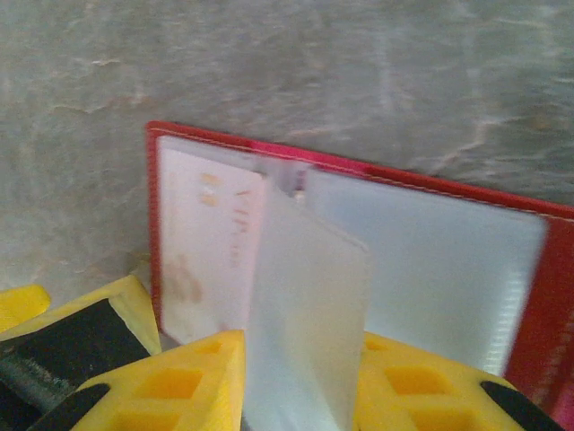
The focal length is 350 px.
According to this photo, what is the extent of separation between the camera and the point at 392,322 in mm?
108

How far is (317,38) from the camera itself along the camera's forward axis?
0.10 meters

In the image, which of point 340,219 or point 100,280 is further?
point 100,280

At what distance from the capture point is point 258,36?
0.376ft

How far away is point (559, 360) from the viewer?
0.08 metres

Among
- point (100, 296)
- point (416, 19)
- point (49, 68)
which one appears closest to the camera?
point (416, 19)

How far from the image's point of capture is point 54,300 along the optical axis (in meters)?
0.28

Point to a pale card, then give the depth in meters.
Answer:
(309, 296), 0.097 meters

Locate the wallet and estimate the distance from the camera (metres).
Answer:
(543, 305), 0.082 metres

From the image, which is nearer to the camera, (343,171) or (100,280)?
(343,171)

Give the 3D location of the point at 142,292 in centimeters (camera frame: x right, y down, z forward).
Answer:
(-6.8, 3.6, 15.9)

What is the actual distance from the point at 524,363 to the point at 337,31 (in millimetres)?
100

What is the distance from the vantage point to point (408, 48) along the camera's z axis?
89 millimetres

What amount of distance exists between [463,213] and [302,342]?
0.184 feet

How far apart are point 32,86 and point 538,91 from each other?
0.872 feet

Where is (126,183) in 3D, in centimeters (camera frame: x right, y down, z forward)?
(-8.4, -1.5, 17.9)

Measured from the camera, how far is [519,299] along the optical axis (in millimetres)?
86

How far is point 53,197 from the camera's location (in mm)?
236
